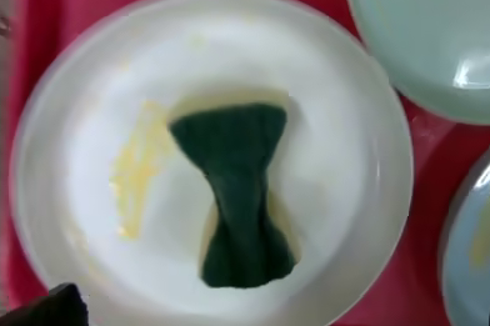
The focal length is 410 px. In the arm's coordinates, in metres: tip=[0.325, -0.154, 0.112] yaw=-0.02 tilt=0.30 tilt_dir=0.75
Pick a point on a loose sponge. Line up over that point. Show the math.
Loose sponge: pixel (235, 191)
Going straight down, the gripper lands at: (243, 188)
Error right in the image ≈ -0.004 m
Error up in the image ≈ -0.001 m
Image right, in the arm's axes = (cos(yaw), sin(yaw)) = (cos(-0.02), sin(-0.02)) = (1.000, -0.020)
Image up, in the arm's axes = (-sin(yaw), cos(yaw)) = (0.020, 1.000)
Move = error right × image right + error up × image up = -0.004 × (1.000, -0.020) + (-0.001) × (0.020, 1.000) = (-0.004, -0.001) m
Target = tip + move = (0.325, -0.154) + (-0.004, -0.001) = (0.321, -0.155) m
Length of the move = √((-0.004)² + (-0.001)²) = 0.004 m
Lined up before moving (within 0.02 m)? 0.004 < 0.02, so yes
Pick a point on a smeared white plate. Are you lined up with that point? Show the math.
Smeared white plate: pixel (90, 124)
Going straight down, the gripper lands at: (243, 188)
Error right in the image ≈ -0.068 m
Error up in the image ≈ 0.027 m
Image right, in the arm's axes = (cos(yaw), sin(yaw)) = (cos(-0.02), sin(-0.02)) = (1.000, -0.020)
Image up, in the arm's axes = (-sin(yaw), cos(yaw)) = (0.020, 1.000)
Move = error right × image right + error up × image up = -0.068 × (1.000, -0.020) + 0.027 × (0.020, 1.000) = (-0.067, 0.028) m
Target = tip + move = (0.325, -0.154) + (-0.067, 0.028) = (0.258, -0.126) m
Length of the move = √((-0.067)² + 0.028²) = 0.073 m
Lined up (within 0.02 m)? 0.073 ≥ 0.02, so no
